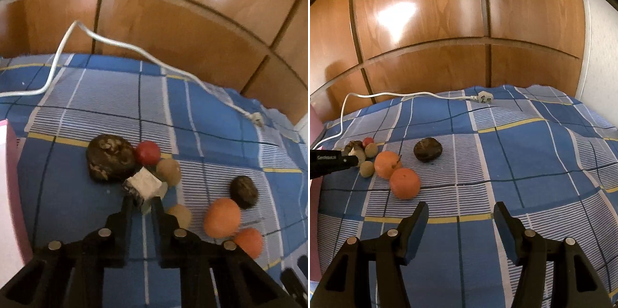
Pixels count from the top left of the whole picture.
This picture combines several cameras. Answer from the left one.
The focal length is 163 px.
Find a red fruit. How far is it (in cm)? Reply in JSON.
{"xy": [147, 153], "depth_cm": 15.1}
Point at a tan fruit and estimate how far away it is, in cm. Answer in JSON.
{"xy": [169, 171], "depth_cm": 14.8}
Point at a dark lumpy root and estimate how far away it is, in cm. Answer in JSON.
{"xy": [110, 160], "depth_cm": 13.3}
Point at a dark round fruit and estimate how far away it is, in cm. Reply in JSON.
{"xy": [243, 191], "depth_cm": 16.0}
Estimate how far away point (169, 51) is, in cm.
27.8
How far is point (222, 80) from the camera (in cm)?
33.0
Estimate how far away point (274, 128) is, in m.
0.319
